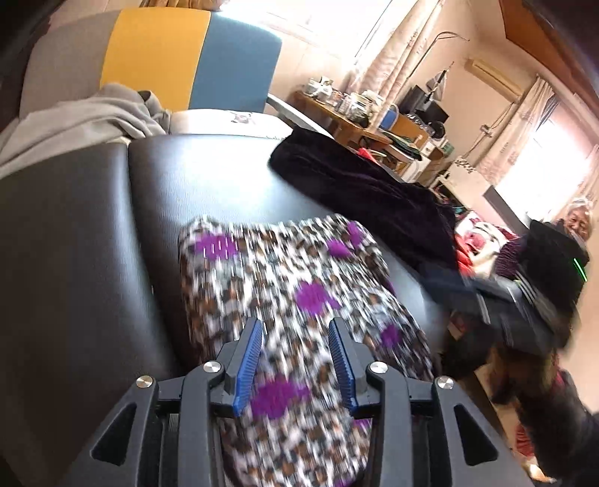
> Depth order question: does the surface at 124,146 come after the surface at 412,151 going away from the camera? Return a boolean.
False
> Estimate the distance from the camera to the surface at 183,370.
15 cm
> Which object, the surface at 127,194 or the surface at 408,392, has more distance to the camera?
The surface at 127,194
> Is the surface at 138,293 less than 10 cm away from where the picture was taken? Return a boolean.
False
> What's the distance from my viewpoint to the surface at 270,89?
114 cm
